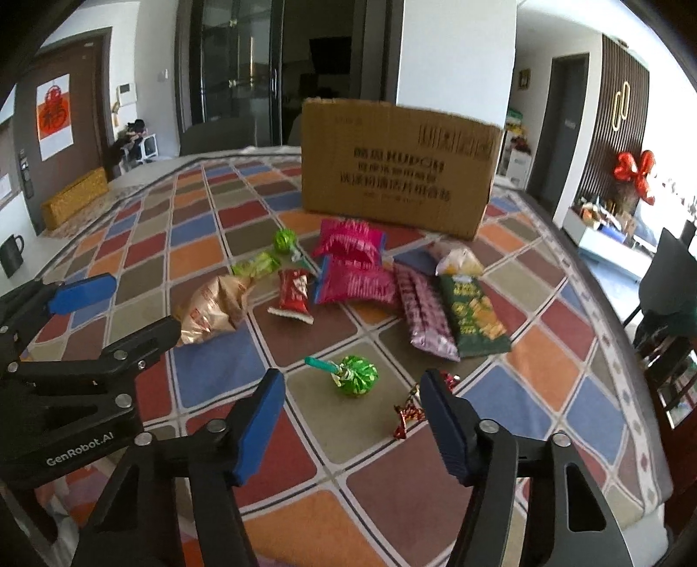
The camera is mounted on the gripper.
distance the point at (151, 215) to the green bag at pixel (473, 314): 0.51 metres.
the red packet at pixel (294, 294) to the point at (424, 459) straight line: 0.15 metres.
the point at (372, 249) camera distance: 0.26 metres.
d(the point at (275, 405), the point at (136, 328)): 0.19 metres.
purple bar position in the image: (424, 312)
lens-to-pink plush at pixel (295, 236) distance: No pink plush in this image.
green foil lollipop position in the image: (355, 375)
